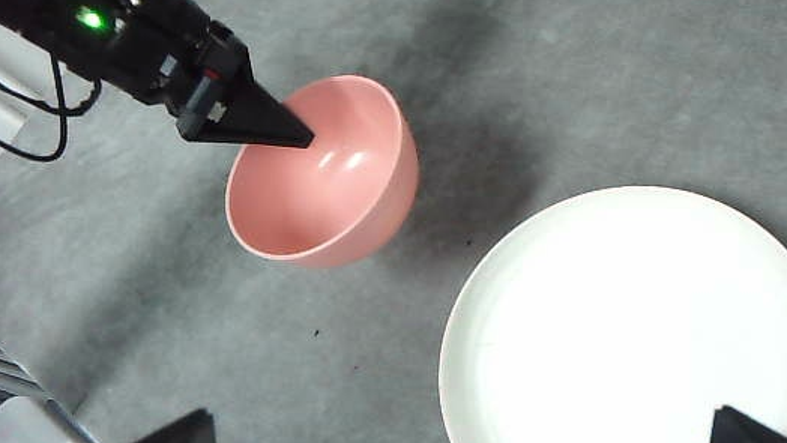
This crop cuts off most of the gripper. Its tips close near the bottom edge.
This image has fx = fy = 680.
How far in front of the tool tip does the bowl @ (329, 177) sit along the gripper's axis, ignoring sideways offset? 34.9 centimetres
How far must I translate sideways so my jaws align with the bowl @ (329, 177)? Left by 9.1 centimetres
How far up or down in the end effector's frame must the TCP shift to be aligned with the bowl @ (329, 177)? Down by 3.8 centimetres
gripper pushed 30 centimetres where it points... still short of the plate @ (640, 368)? No
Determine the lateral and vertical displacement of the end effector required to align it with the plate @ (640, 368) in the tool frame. Right by 9.6 centimetres, then down by 11.2 centimetres
